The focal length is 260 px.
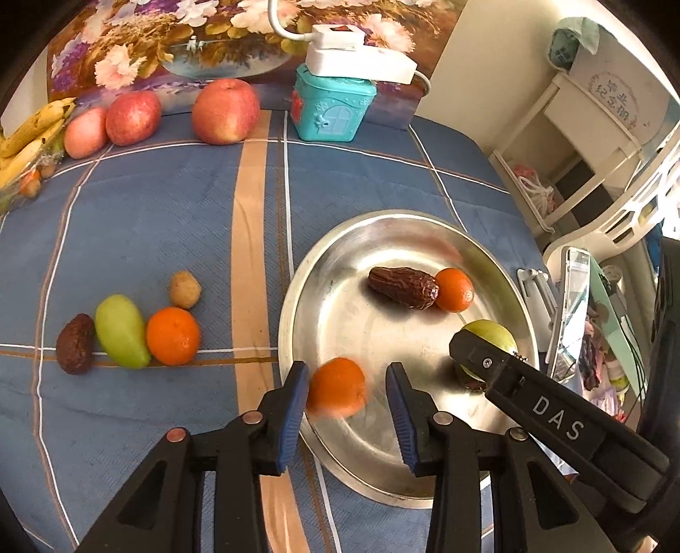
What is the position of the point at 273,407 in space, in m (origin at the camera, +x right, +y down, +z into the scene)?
(-0.024, 0.037, 0.081)

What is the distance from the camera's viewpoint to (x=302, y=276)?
16.0 cm

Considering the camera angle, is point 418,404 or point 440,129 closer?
point 418,404

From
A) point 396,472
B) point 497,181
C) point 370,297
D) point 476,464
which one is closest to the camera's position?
point 476,464

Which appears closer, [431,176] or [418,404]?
[418,404]

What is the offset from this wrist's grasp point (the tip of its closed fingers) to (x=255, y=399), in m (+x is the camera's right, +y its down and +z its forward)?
(-0.057, 0.030, 0.022)

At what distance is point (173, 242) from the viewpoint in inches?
6.64

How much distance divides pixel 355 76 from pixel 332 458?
32.5 centimetres

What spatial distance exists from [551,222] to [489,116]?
245 millimetres

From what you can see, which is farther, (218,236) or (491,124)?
(491,124)

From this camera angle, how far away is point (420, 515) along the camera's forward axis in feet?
0.473

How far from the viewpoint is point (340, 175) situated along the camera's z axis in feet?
0.798

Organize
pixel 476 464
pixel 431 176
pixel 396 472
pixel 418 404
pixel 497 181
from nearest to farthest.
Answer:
pixel 476 464 < pixel 418 404 < pixel 396 472 < pixel 431 176 < pixel 497 181

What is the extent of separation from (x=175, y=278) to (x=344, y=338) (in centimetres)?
12.5

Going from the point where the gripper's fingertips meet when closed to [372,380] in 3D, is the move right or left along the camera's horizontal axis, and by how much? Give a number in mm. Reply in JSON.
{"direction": "right", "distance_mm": 21}

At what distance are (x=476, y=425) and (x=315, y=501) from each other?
0.478 ft

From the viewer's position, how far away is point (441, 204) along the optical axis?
11.05 inches

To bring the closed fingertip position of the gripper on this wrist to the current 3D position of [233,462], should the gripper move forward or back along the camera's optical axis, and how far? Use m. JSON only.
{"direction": "back", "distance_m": 0.077}

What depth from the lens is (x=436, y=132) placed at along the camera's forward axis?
14.72 inches

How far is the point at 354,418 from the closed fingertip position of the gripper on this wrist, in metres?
0.058

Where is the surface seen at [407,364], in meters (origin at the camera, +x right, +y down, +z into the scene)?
(0.049, 0.051, 0.193)

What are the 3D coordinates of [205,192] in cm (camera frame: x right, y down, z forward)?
(-12.1, -9.3, 19.1)

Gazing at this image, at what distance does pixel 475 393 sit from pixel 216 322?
218mm

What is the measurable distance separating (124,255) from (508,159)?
0.659 metres

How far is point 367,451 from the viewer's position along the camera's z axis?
15.4cm

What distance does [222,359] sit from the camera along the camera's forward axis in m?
0.155

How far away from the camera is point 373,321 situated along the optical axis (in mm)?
198
